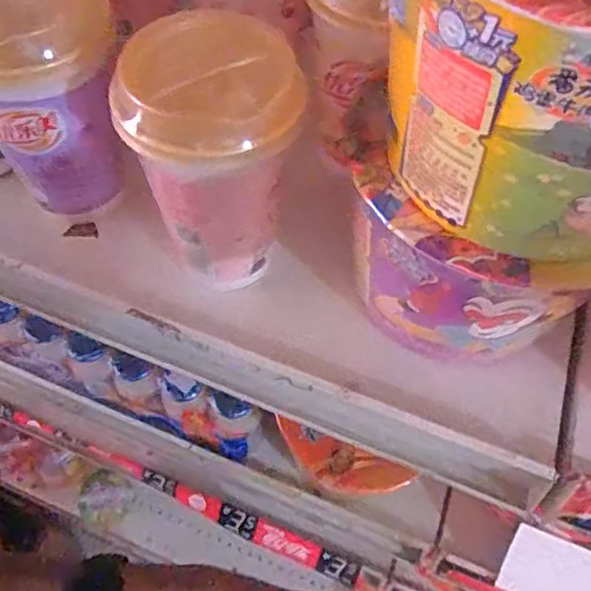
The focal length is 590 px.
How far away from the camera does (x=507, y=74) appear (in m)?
0.16

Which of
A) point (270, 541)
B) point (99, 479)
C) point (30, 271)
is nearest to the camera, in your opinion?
point (30, 271)

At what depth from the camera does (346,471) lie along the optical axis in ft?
1.41

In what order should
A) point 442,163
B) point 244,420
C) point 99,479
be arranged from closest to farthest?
point 442,163, point 244,420, point 99,479

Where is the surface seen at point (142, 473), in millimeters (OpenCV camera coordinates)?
(-188, 216, 759)

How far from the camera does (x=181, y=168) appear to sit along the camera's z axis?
24.0cm

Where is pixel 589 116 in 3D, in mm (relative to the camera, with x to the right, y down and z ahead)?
(80, -49, 156)

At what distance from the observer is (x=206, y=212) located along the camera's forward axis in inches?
10.65

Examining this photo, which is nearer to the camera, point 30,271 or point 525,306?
point 525,306

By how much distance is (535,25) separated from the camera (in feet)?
0.46

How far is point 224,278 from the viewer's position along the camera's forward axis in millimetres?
324

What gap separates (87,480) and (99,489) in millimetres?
23

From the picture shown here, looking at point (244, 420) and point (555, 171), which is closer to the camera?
point (555, 171)

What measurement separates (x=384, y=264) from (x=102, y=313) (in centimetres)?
16.5

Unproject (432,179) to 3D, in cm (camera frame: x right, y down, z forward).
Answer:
(5.1, -4.3, 21.6)

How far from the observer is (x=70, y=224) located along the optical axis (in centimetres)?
35.1

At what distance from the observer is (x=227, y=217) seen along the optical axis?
10.86 inches

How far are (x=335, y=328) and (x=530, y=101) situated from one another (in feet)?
0.63

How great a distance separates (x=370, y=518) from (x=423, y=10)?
445 mm

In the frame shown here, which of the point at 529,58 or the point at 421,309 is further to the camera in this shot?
the point at 421,309

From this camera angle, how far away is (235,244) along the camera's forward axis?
0.29m

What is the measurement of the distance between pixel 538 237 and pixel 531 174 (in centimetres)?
3.5

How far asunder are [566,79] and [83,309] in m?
0.27
